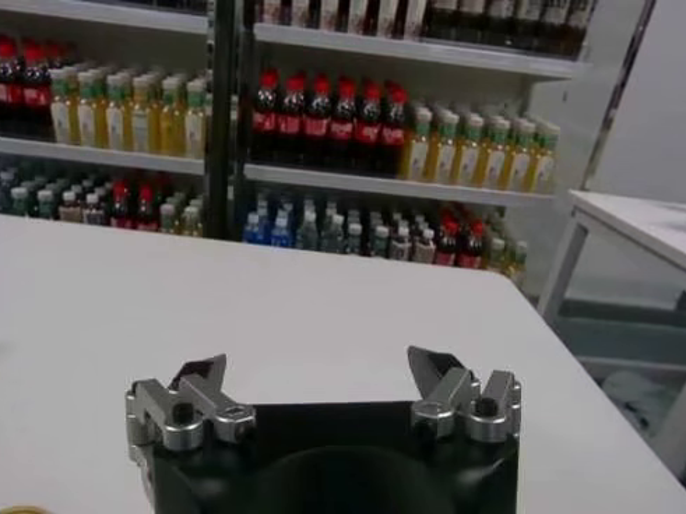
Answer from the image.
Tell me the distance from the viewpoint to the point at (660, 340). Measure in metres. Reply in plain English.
The image puts the point at (660, 340) at a depth of 2.15 m.

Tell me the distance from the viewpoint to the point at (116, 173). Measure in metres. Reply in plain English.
The image puts the point at (116, 173) at a depth of 1.47 m.

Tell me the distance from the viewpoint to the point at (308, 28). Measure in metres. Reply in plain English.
The image puts the point at (308, 28) at a depth of 1.16 m.

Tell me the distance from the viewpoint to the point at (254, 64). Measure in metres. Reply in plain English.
The image puts the point at (254, 64) at a depth of 1.20 m.

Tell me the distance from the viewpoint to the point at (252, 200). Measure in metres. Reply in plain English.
The image puts the point at (252, 200) at a depth of 1.46 m.

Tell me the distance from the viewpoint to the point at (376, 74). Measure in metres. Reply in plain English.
The image puts the point at (376, 74) at a depth of 1.47 m.

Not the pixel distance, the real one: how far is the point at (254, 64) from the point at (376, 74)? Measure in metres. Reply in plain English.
From the point at (254, 64) to the point at (376, 74) it is 0.43 m.

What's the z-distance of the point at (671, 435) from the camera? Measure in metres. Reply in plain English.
The point at (671, 435) is at a depth of 0.84 m.

